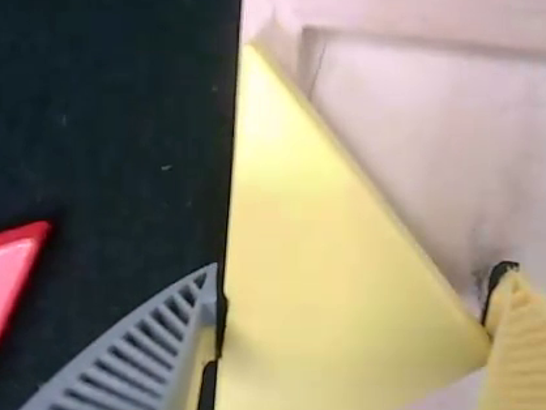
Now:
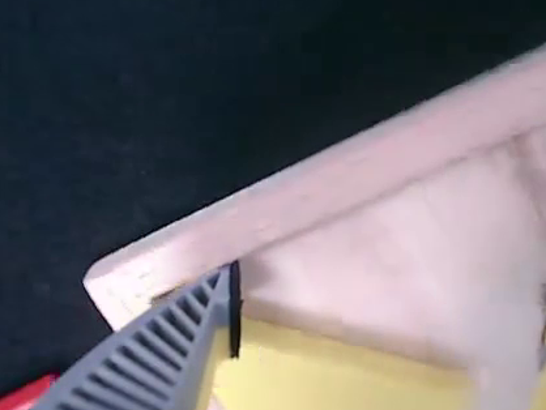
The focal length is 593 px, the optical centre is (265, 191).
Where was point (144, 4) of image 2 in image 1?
out of view
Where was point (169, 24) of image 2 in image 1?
out of view
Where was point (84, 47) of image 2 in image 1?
out of view
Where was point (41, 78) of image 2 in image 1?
out of view
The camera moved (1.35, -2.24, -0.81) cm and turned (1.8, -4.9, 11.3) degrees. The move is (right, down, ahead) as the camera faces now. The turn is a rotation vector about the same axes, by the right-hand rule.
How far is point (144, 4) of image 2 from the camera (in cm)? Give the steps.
Match in image 1: out of view, so can't triangulate
Depth ≈ 9.9 cm
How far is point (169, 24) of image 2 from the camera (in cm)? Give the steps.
Match in image 1: out of view, so can't triangulate
Depth ≈ 10.0 cm
